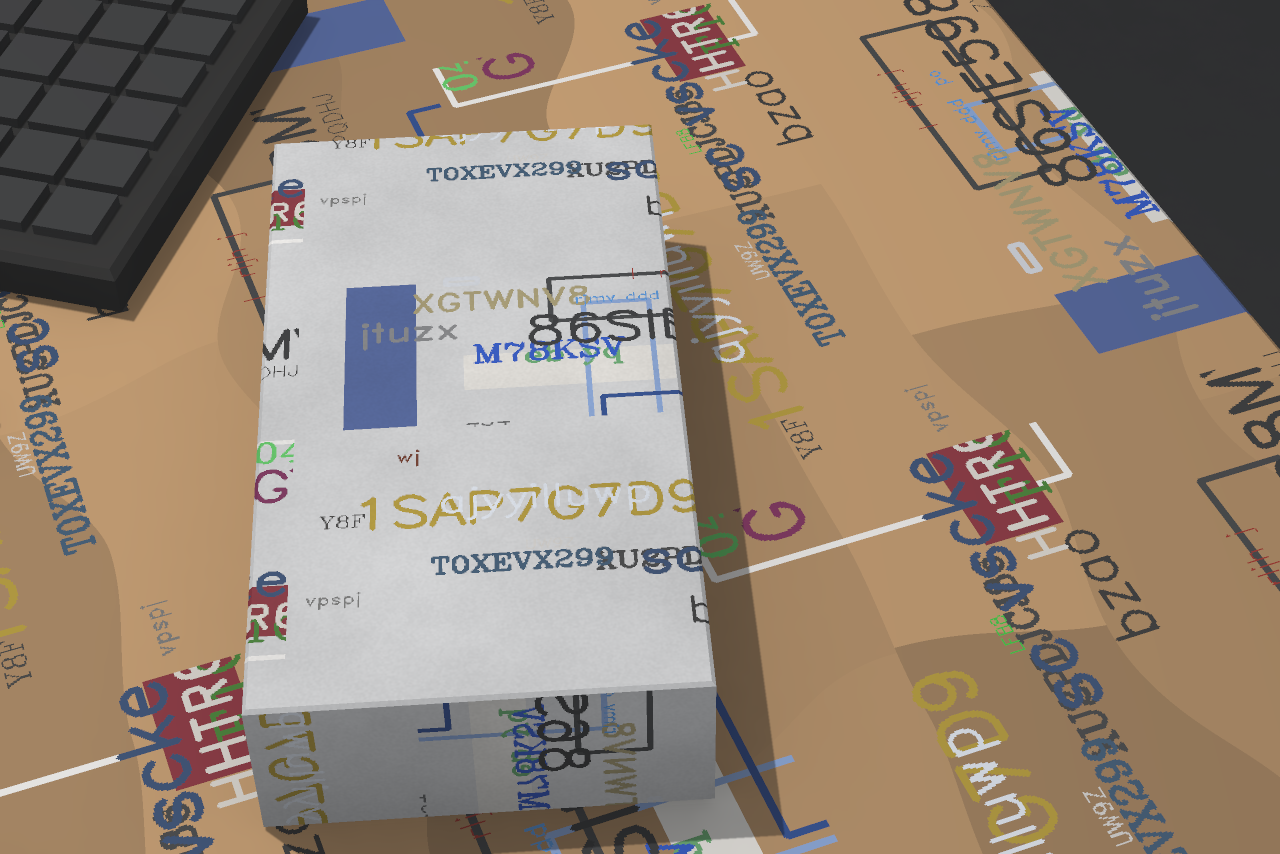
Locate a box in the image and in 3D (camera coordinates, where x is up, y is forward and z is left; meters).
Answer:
[473,486], at (-0.012, 0.523, 0.035)

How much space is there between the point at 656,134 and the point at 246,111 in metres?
0.11

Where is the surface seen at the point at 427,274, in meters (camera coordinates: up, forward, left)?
(0.035, 0.571, 0.048)

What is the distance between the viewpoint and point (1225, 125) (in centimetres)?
200.9

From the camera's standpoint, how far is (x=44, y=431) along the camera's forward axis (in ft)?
1.93

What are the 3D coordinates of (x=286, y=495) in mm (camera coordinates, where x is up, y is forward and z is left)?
(-14, 521, 74)

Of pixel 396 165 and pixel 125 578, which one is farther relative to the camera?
pixel 396 165

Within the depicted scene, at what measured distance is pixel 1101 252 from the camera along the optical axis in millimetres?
630

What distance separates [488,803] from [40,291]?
19.6 centimetres

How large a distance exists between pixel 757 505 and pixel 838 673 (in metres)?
0.05

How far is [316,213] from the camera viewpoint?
587mm

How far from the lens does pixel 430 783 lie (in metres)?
0.50

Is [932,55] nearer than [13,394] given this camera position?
No

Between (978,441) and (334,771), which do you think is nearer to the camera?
(334,771)

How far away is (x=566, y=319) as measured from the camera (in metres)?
0.56

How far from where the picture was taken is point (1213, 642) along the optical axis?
53.8 cm

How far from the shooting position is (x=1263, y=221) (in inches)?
75.74

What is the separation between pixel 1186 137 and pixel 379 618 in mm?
1602
